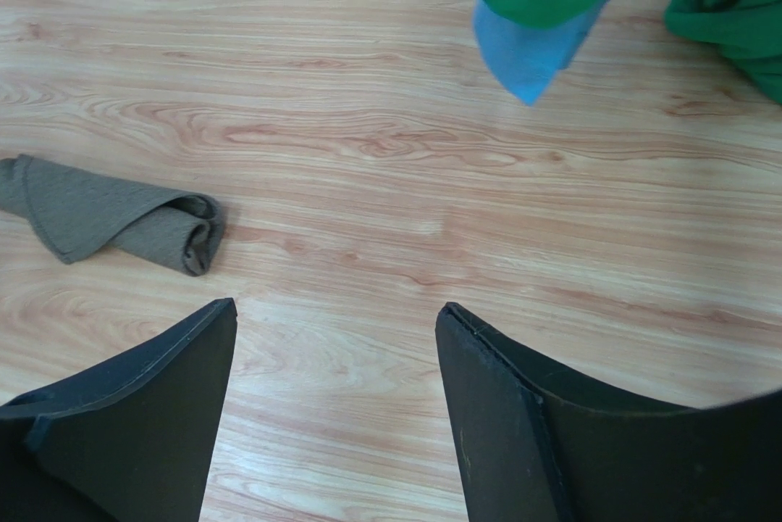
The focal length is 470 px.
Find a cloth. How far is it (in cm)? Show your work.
Pixel: (88, 211)
Endpoints: (91, 254), (108, 177)
Span in pixels = √((108 − 91)² + (254 − 177)²) = 79 px
Real span ≈ 7.2 cm
Depth = focal length × real span ÷ span in pixels = 470 × 7.2 ÷ 79 = 42.8 cm
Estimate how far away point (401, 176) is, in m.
0.39
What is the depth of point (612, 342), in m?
0.33
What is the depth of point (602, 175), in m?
0.36
